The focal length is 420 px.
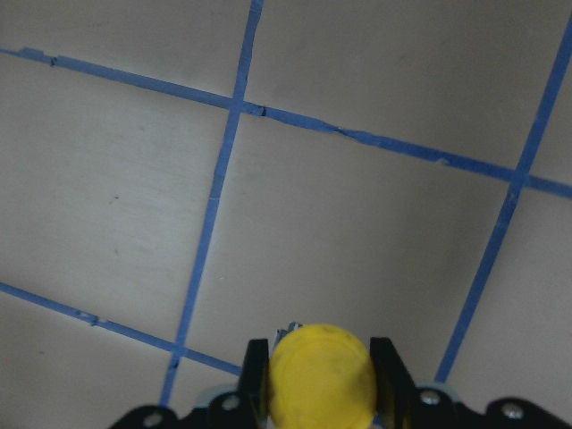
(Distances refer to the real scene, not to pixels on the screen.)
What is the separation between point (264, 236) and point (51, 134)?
0.741 ft

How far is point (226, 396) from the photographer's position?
114 mm

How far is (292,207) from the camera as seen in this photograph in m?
0.36

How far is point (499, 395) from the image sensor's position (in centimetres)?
36.1

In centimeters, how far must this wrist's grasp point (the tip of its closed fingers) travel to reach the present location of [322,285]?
21.2

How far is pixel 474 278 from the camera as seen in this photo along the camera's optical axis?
346 mm

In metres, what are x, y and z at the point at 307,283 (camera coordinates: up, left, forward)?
(-0.061, -0.019, 0.373)

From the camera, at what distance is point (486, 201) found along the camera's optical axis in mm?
333

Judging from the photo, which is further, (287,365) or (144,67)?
(144,67)

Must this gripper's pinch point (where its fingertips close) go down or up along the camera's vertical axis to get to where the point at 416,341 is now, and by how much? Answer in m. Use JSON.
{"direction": "down", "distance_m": 0.053}

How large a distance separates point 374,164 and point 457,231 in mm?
88

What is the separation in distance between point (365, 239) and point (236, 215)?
0.12 m

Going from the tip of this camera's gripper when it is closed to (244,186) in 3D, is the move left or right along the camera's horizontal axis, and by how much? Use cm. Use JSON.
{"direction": "left", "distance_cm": 5.0}

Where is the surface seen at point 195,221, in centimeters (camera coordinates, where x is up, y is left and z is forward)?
(-0.5, 8.4, 38.2)

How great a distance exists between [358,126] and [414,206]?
80mm

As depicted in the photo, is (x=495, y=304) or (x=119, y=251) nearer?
(x=495, y=304)

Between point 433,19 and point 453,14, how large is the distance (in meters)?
0.01

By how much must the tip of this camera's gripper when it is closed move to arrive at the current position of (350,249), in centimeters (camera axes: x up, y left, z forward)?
(2.8, -4.3, 20.0)

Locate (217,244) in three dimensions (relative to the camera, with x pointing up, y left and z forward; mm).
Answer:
(-26, 64, 382)

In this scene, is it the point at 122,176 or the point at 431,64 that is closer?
the point at 431,64

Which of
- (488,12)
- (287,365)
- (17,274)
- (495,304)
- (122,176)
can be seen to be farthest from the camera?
(17,274)

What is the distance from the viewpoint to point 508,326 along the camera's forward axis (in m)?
0.35

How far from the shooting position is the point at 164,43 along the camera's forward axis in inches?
14.05

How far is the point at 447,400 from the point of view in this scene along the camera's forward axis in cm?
11.1

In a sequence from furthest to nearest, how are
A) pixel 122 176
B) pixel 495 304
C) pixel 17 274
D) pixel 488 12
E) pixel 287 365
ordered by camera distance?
pixel 17 274 > pixel 122 176 > pixel 495 304 > pixel 488 12 > pixel 287 365

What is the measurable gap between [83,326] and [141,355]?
0.07 m

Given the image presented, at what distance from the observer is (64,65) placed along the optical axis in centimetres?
37.8
